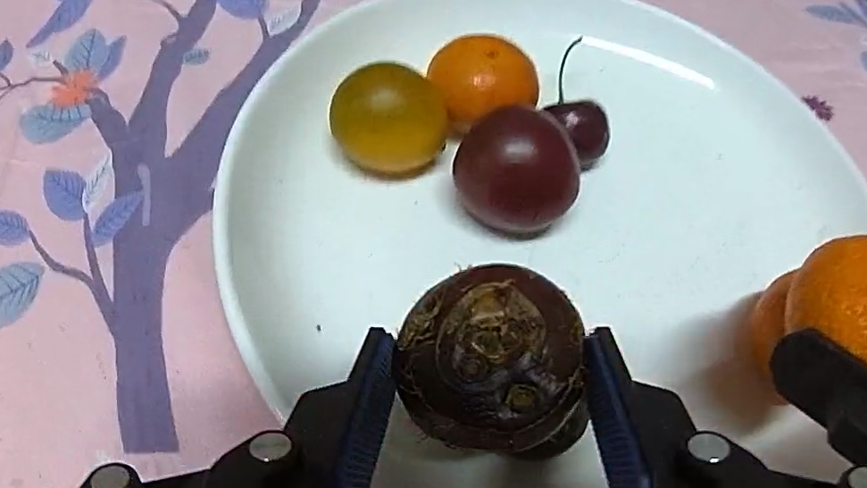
The dark red tomato at [516, 168] — how wide is it in reality?
[A] 2.0 cm
[B] 4.0 cm
[C] 1.0 cm
[D] 0.5 cm
Answer: B
What's the spatial distance between the white plate at [720, 175] and the mandarin at [864, 305]?
[A] 9.5 cm
[B] 13.5 cm
Answer: B
ok so the dark red tomato at [516, 168] and the white plate at [720, 175], which one is further away from the camera in this shot
[A] the dark red tomato
[B] the white plate
Answer: B
Order the yellow tomato at [389, 117] and the mandarin at [864, 305] by distance to the camera: which is closest?
[A] the yellow tomato
[B] the mandarin
Answer: B
